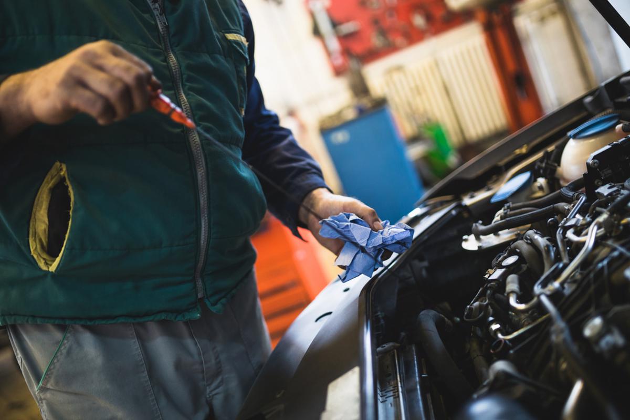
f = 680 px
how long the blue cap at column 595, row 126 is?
10 cm

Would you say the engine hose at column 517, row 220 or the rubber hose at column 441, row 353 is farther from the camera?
The engine hose

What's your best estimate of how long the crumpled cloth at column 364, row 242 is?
17 cm

